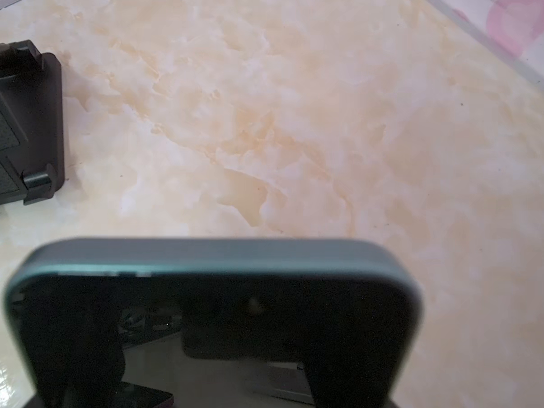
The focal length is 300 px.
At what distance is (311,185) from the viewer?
212mm

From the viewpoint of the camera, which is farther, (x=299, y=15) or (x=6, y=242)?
(x=299, y=15)

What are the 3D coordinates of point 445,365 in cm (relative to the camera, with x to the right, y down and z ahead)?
(8.9, 8.0, 18.9)

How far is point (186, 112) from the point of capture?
21.8 centimetres

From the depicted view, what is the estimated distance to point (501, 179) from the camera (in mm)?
233

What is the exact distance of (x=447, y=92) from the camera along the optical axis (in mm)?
252

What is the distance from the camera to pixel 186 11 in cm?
25.1

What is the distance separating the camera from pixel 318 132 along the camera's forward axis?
0.23 meters

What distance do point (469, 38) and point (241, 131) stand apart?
0.20 m

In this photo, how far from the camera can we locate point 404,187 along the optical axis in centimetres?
22.1

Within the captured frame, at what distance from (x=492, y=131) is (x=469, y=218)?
0.07 meters

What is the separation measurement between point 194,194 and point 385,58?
180 millimetres

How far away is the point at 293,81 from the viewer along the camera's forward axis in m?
0.24

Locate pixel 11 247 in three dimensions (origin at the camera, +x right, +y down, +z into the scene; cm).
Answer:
(-16.8, 2.7, 16.7)

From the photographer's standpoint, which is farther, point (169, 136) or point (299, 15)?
point (299, 15)

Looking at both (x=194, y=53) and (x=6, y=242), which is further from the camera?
(x=194, y=53)

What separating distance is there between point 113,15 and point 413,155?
26.4 centimetres

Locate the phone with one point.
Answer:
(212, 266)
